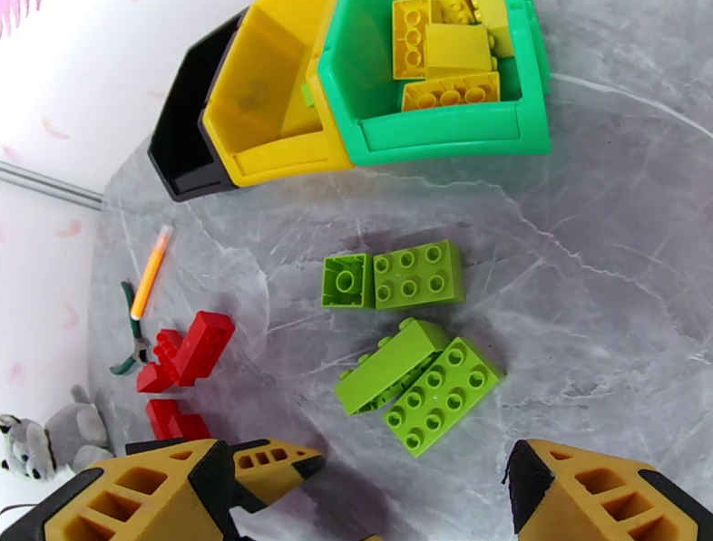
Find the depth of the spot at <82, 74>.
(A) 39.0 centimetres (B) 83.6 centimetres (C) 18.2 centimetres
A
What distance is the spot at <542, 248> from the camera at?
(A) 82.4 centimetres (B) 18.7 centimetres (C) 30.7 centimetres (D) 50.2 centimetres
B
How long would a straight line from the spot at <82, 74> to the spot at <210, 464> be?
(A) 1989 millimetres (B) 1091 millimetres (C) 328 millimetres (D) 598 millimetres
D
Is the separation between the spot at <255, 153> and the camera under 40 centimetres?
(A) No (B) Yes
B
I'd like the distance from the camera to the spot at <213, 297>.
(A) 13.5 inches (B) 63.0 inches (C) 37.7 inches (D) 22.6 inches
A
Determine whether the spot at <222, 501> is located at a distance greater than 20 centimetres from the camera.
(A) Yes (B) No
B
